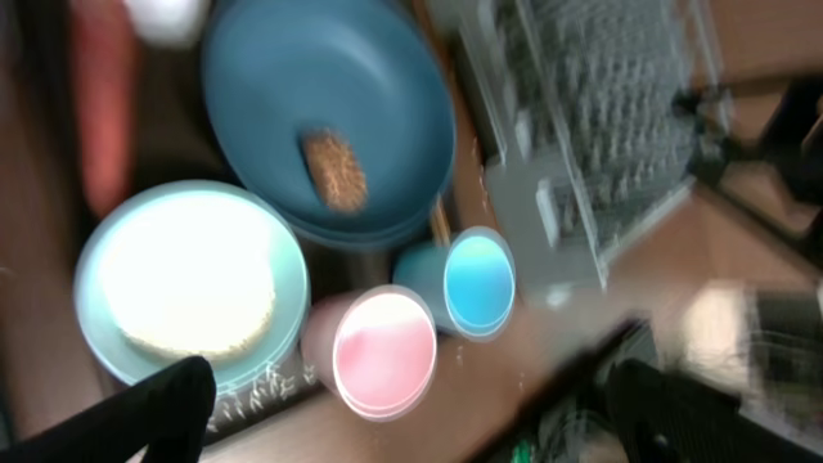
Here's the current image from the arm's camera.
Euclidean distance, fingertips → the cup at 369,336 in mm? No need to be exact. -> 204 mm
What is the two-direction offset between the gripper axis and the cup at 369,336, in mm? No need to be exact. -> left by 31 mm, down by 123 mm
